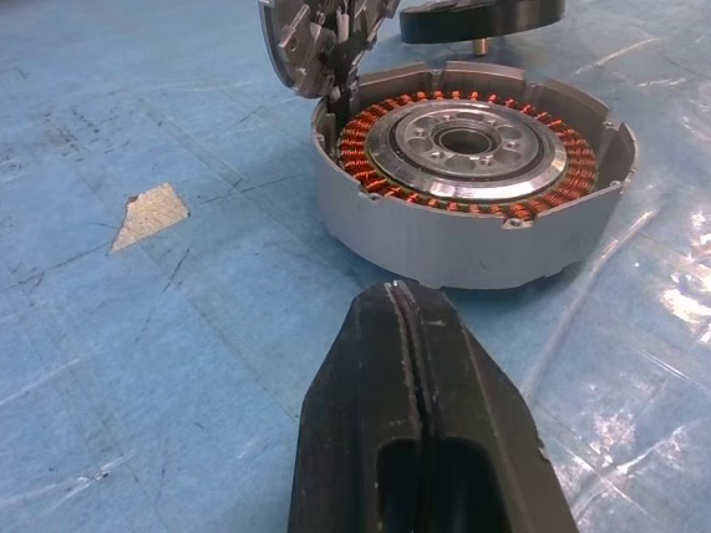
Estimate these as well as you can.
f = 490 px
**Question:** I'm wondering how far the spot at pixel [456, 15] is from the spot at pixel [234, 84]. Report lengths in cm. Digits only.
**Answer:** 11.1

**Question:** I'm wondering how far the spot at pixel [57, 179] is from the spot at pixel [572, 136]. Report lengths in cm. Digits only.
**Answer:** 18.6

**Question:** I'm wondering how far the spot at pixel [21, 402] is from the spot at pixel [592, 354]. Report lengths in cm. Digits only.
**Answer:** 14.3

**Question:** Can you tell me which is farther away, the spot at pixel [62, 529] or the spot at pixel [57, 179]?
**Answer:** spot at pixel [57, 179]

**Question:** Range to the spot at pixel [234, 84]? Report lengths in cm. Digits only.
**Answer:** 24.5

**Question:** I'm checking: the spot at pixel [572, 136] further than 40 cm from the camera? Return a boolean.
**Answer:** False

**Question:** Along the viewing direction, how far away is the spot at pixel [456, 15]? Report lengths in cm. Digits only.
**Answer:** 23.1

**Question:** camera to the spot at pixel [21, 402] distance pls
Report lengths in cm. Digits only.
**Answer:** 11.6

